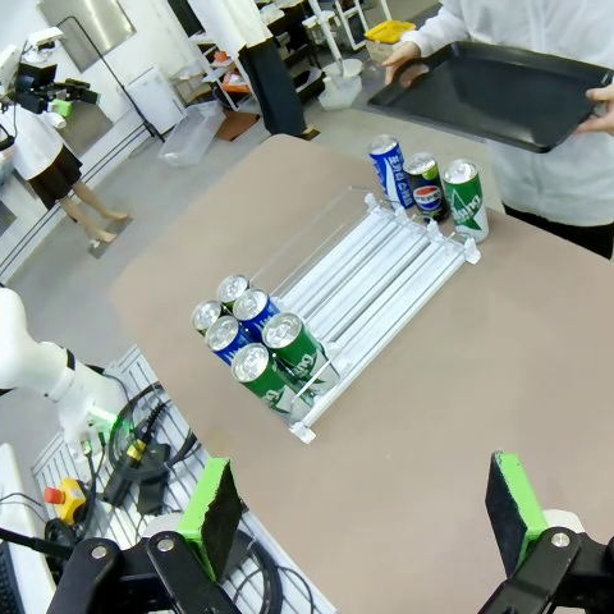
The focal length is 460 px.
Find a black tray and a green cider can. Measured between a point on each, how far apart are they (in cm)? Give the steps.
Black tray: at (507, 95), depth ≈ 63.0 cm
Green cider can: at (285, 333), depth ≈ 54.3 cm
Gap across the image ≈ 46.9 cm
Depth gap = 63.0 - 54.3 = 8.7 cm
Straight-line distance = sqrt(gap across the image^2 + depth gap^2) = sqrt(46.9^2 + 8.7^2) = 47.7 cm
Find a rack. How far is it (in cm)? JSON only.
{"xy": [362, 269], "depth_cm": 75.1}
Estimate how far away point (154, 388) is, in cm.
94.8
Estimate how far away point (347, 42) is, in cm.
336.7
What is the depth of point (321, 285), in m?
0.759
